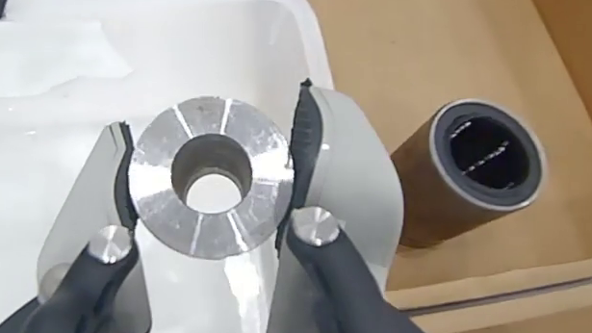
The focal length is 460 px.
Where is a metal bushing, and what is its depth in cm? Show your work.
Pixel: (194, 139)
Edges: (129, 178), (292, 178)
Apparent span = 292 - 129 = 163 px
Real span ≈ 3.8 cm
Distance from the camera = focal length × real span / apparent span = 460 × 3.8 / 163 = 10.7 cm
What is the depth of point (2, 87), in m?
0.209
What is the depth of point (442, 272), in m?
0.232
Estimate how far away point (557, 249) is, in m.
0.241
